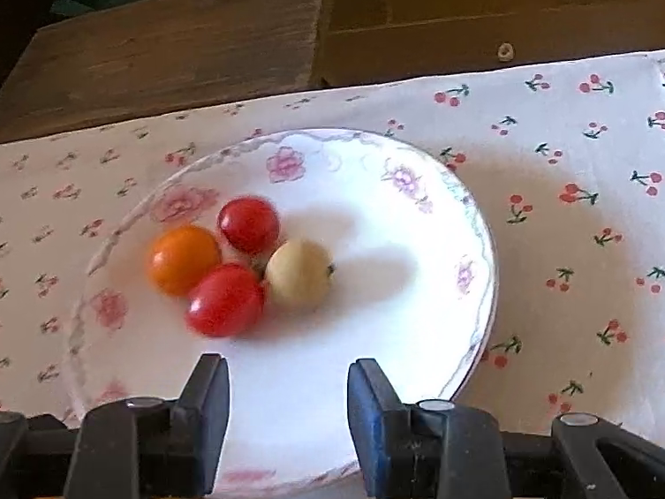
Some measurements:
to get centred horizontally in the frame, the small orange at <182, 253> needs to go right.
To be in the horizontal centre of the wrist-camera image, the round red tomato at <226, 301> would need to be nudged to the right.
